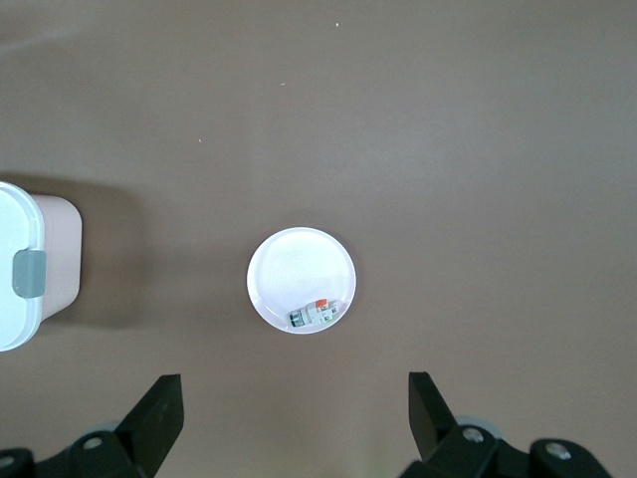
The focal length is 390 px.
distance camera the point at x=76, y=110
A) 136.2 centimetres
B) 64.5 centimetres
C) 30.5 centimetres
B

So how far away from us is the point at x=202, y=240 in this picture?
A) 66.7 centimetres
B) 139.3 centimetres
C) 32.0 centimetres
A

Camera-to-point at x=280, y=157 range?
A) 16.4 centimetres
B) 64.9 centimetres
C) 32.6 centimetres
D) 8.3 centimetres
B

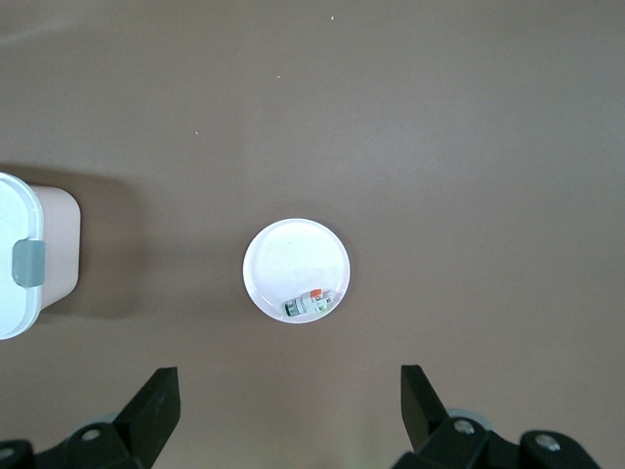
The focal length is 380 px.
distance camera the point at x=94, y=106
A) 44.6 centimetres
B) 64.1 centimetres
B

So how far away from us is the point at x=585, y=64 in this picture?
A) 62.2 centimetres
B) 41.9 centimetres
A

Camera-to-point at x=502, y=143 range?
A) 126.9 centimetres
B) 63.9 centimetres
B

